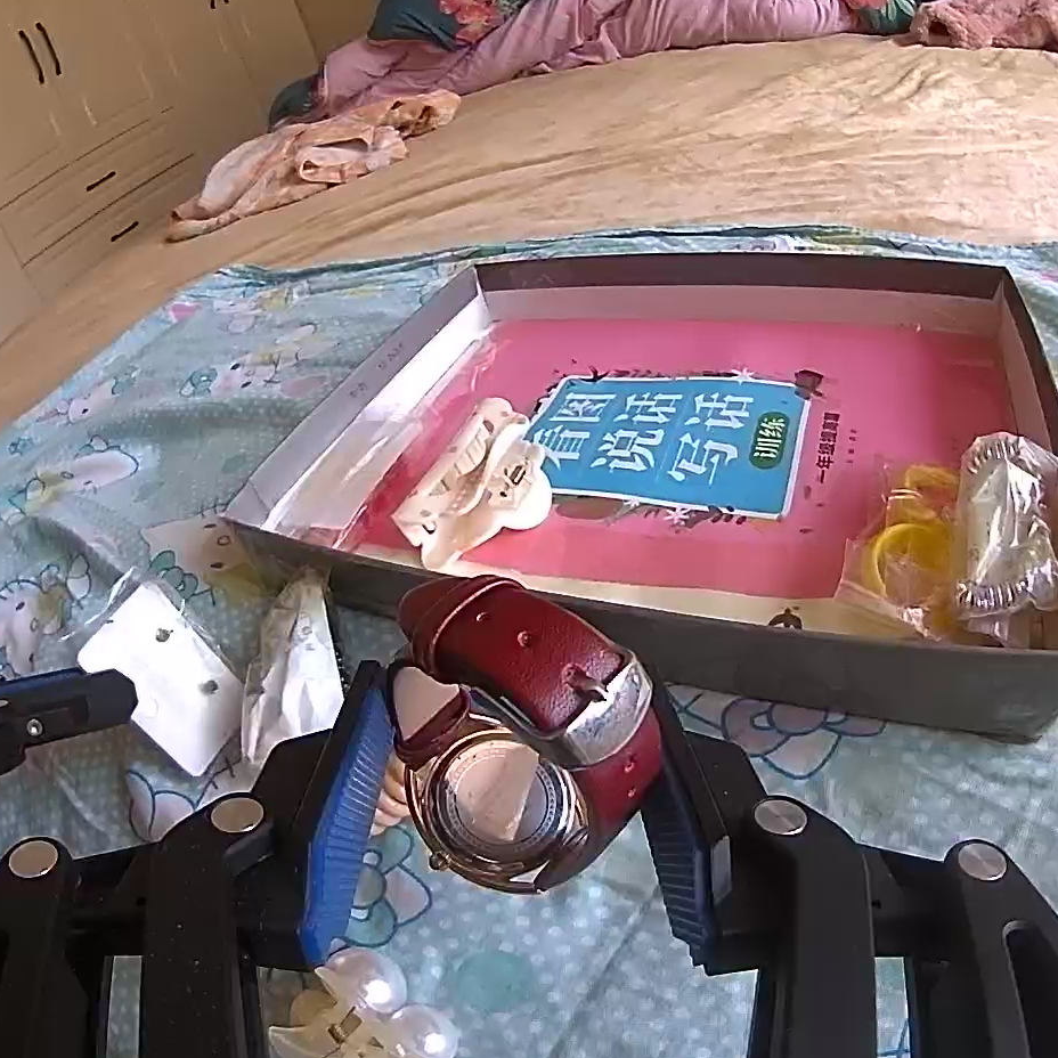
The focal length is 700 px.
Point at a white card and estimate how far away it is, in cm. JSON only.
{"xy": [148, 642], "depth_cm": 21.4}
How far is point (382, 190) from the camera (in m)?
0.797
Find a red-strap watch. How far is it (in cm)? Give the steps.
Pixel: (542, 791)
Edges: (400, 734), (658, 734)
Size in the image = 658 - 400 = 258 px
True size ≈ 3.9 cm
Distance from the camera = focal length × true size / size in the image = 700 × 3.9 / 258 = 10.6 cm
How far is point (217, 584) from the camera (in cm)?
29.6
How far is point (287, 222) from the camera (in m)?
0.822
